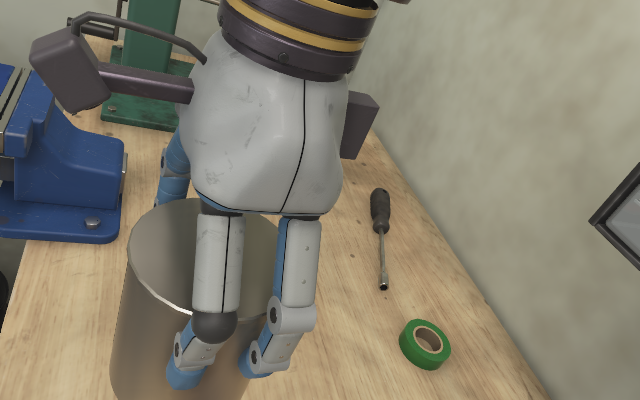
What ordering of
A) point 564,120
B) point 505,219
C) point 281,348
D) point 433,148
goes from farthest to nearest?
point 433,148
point 505,219
point 564,120
point 281,348

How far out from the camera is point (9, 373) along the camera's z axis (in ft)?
1.30

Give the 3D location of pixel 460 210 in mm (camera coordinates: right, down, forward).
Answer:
(240, 18, 802)

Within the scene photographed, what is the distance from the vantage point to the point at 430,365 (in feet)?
1.84

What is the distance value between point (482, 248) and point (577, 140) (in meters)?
0.22

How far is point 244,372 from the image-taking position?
24.6 cm

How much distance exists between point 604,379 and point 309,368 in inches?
13.67

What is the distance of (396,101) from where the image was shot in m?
1.02

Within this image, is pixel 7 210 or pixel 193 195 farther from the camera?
pixel 193 195

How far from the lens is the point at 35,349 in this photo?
1.380 ft

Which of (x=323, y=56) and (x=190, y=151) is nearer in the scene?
(x=323, y=56)

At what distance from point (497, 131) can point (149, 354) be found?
0.65 meters

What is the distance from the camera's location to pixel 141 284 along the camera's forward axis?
22.3cm

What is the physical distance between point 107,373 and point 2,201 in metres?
0.24

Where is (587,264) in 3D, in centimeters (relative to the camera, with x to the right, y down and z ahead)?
(33.3, 8.0, 58.4)

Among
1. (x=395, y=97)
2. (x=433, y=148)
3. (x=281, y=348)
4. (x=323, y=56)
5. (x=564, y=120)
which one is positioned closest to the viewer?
(x=323, y=56)

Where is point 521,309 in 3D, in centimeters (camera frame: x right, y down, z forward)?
(28.5, 15.5, 66.6)

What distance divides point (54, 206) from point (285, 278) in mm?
444

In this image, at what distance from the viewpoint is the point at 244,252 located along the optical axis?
0.26 meters

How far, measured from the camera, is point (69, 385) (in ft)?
1.33

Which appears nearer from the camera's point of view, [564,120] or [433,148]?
[564,120]

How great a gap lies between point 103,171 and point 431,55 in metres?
0.66

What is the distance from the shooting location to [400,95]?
1011 mm
